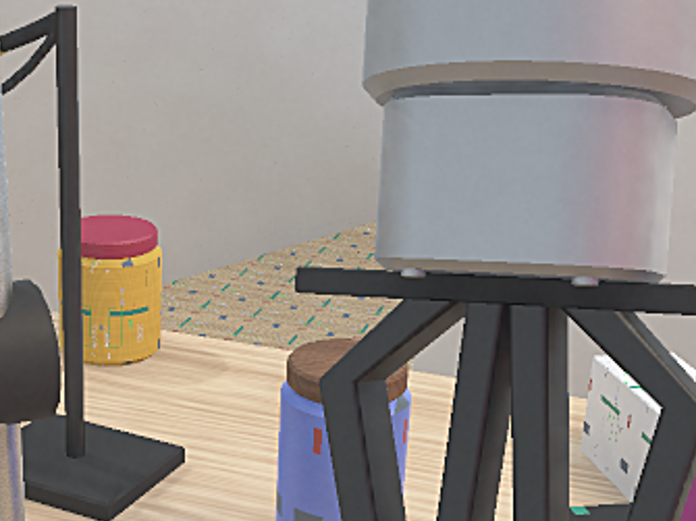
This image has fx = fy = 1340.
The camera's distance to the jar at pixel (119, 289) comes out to 105.6 cm.
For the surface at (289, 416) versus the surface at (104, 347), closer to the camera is the surface at (289, 416).
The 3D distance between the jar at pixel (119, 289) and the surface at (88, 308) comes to 3.0 cm.
